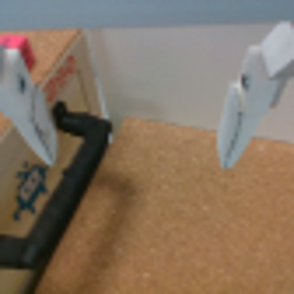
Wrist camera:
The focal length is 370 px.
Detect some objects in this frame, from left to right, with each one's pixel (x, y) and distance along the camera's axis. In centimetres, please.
- pink block: [19, 43], 44.5 cm
- wooden box: [61, 68], 48.6 cm

